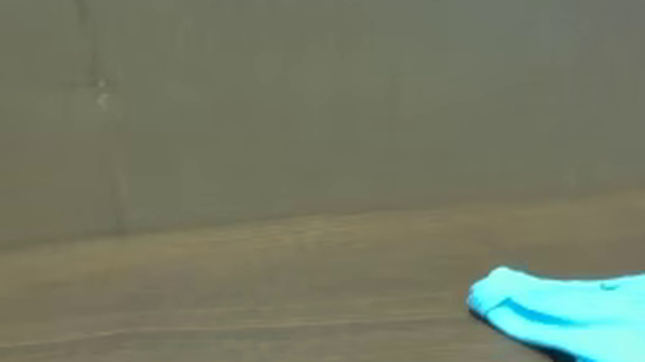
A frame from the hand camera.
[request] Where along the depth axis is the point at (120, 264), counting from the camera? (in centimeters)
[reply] Along the camera's viewing axis, the point at (120, 264) is 58.2 cm out.
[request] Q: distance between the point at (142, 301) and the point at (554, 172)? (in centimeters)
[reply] In the real scene, the point at (142, 301) and the point at (554, 172) are separated by 33.1 cm, point to point.
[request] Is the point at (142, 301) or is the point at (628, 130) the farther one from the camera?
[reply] Given the point at (142, 301) and the point at (628, 130), the farther one from the lens is the point at (628, 130).
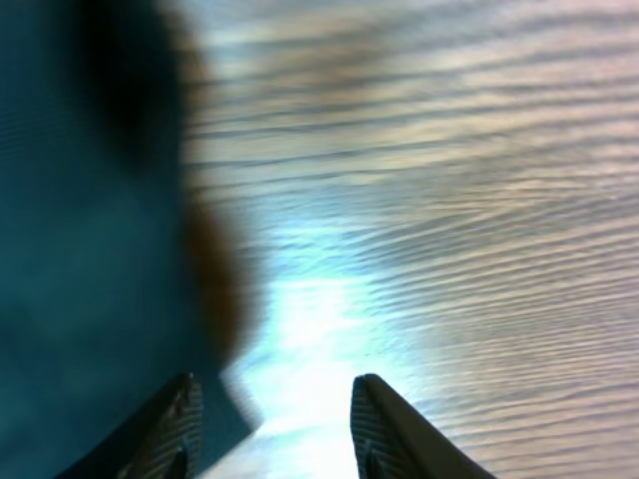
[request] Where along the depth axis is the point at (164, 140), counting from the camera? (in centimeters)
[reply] Along the camera's viewing axis, the point at (164, 140) is 13.7 cm out.
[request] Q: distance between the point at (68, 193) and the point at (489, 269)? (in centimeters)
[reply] In the real scene, the point at (68, 193) and the point at (489, 269) are separated by 15.4 cm, point to point.
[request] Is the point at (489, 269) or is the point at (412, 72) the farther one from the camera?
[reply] Given the point at (489, 269) and the point at (412, 72), the farther one from the lens is the point at (489, 269).
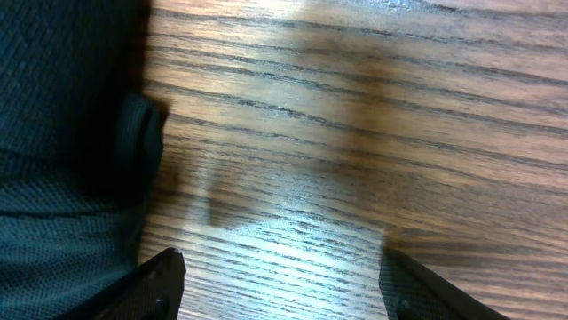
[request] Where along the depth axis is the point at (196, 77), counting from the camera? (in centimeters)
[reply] Along the camera's viewing axis, the point at (196, 77) is 9.4 cm out.
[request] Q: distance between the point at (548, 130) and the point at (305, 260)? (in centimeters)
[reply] In the real scene, the point at (548, 130) and the point at (305, 260) are separated by 8.4 cm, point to point.
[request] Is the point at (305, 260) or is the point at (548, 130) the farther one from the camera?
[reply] Given the point at (305, 260) and the point at (548, 130), the farther one from the lens is the point at (305, 260).
